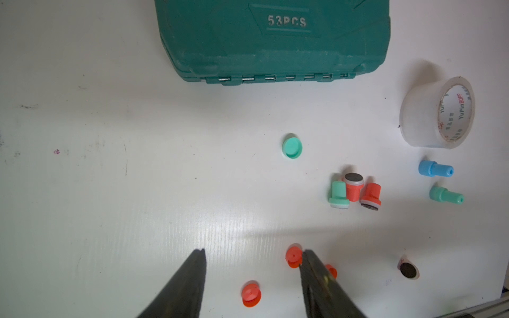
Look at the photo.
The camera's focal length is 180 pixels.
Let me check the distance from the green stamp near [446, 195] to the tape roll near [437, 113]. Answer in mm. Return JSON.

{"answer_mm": 160}

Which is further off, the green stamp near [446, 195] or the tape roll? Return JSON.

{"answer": "green stamp"}

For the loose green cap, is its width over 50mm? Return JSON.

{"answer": false}

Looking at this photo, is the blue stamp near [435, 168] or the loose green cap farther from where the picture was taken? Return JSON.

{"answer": "blue stamp"}

